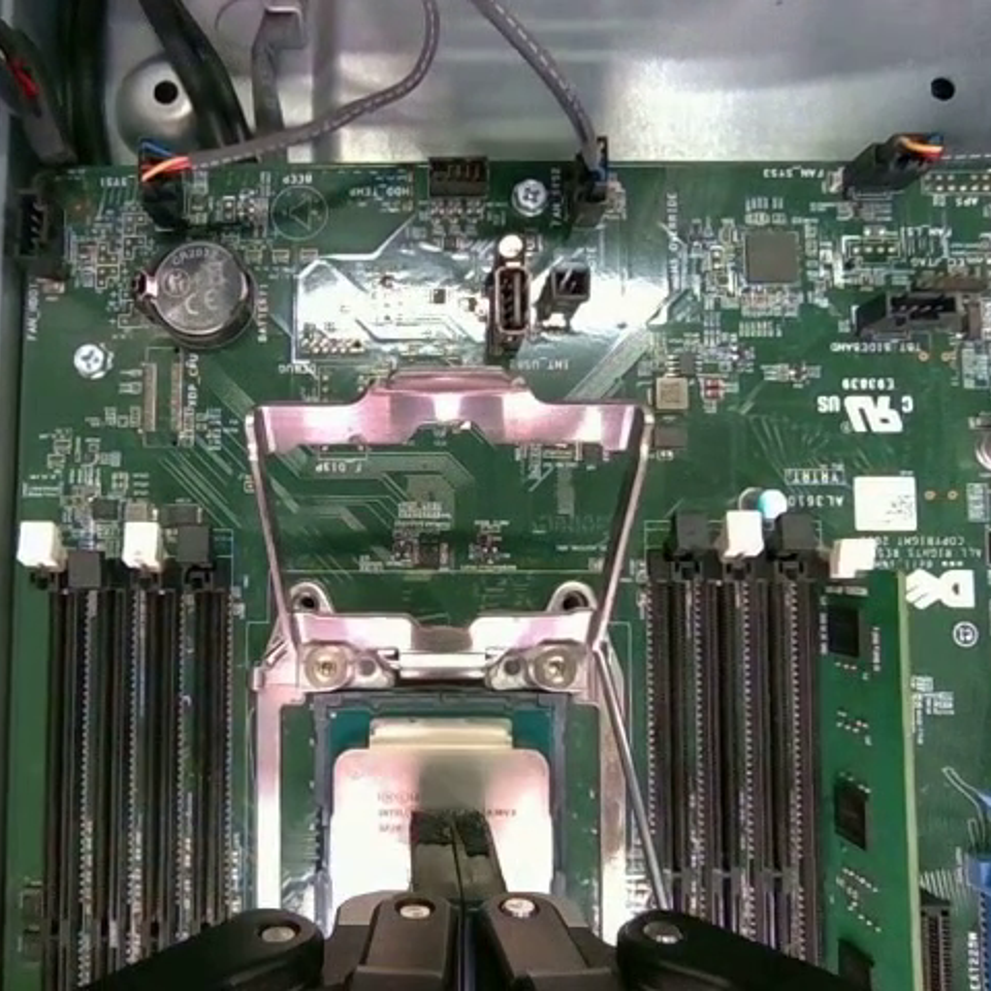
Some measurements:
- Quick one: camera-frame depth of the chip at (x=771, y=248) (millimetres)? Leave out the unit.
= 175
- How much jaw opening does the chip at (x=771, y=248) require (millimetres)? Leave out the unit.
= 12
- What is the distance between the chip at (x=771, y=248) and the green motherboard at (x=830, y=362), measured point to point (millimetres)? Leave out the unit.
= 28
